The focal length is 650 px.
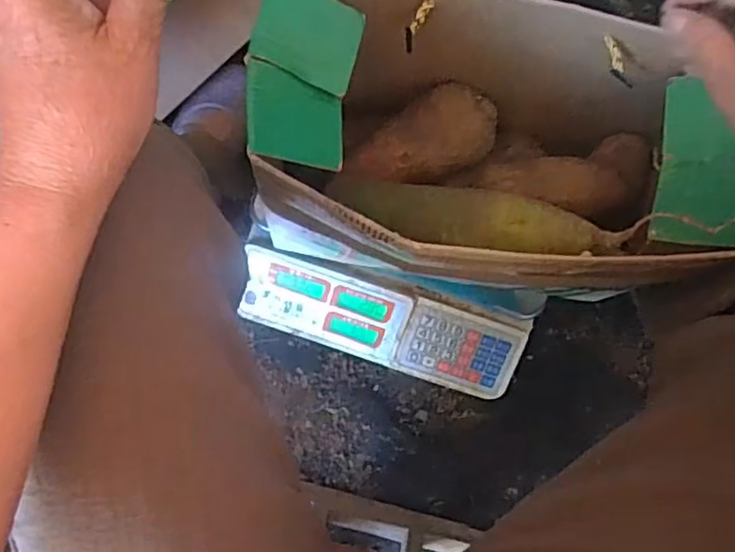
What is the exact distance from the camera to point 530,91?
1.874 feet

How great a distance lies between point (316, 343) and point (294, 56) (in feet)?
1.211

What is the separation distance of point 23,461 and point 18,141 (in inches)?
5.05

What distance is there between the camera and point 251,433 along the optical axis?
377 millimetres

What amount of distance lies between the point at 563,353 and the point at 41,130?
625 mm

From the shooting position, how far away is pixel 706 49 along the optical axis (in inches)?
12.42

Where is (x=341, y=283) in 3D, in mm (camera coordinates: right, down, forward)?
(-27, 9, 687)

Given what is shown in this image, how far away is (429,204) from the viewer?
51.3cm

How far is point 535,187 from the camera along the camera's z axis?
0.547 metres

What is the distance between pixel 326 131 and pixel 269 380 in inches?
14.03

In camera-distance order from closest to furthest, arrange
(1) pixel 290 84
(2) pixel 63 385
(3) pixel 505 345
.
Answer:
(2) pixel 63 385 < (1) pixel 290 84 < (3) pixel 505 345

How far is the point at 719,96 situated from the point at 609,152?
0.289m

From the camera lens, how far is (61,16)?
24.0 cm

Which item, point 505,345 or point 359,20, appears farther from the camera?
point 505,345

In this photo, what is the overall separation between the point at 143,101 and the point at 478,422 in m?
0.564

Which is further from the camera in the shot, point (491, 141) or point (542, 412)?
point (542, 412)

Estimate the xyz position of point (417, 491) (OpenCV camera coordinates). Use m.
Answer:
(0.056, 0.241, 0.711)

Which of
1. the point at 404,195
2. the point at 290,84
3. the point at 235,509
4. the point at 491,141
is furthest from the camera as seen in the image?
the point at 491,141

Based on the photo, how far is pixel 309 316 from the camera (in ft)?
2.334

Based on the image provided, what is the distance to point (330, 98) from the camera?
1.495 ft

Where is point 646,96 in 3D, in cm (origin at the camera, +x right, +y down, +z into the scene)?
(23.2, -14.9, 54.2)

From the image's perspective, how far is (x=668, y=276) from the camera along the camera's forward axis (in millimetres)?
442

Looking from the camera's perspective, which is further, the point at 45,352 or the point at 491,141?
the point at 491,141
